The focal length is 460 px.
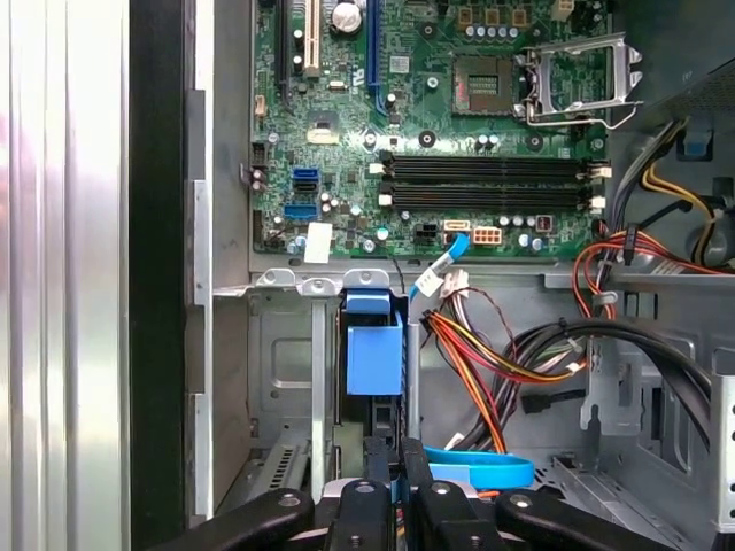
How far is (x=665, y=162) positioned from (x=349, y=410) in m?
0.30

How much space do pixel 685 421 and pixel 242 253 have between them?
0.29m

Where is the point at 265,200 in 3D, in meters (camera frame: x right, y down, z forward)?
(-0.069, -0.055, 0.308)

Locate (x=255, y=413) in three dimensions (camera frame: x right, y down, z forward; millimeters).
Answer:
(-80, 95, 324)

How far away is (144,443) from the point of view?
0.509 feet

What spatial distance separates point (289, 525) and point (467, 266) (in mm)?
249

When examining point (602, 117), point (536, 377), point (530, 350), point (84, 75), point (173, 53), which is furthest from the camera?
point (84, 75)

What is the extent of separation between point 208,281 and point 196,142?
0.05 metres

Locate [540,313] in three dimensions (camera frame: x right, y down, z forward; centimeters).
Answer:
(12.4, 2.3, 32.5)

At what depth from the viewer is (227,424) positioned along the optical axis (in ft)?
0.85

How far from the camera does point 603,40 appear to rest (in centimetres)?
29.0

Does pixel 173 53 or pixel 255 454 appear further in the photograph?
pixel 255 454

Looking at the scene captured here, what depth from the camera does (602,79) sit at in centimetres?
30.9

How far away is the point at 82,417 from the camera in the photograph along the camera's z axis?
32.9 cm

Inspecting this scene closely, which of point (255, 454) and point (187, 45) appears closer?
point (187, 45)

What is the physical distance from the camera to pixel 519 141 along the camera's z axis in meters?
0.31

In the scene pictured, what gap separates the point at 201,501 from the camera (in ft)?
0.53

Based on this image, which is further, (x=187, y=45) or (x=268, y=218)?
(x=268, y=218)

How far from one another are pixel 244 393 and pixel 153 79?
21.0 cm

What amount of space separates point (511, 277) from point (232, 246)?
0.19m

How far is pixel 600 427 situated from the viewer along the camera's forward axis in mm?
275

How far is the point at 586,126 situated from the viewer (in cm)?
30.9

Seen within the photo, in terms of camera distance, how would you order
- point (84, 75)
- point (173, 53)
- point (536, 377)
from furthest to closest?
point (84, 75) > point (536, 377) > point (173, 53)
